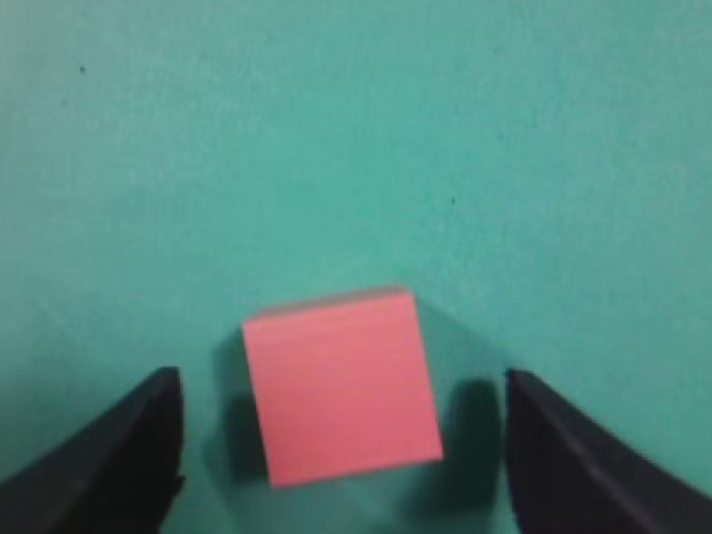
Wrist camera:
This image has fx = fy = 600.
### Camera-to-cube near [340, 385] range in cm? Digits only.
11.0

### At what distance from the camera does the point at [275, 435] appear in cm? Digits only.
11.1

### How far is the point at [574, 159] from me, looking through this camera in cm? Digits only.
13.6

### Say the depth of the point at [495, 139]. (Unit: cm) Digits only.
13.6

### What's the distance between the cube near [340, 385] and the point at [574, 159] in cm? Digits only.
7.4

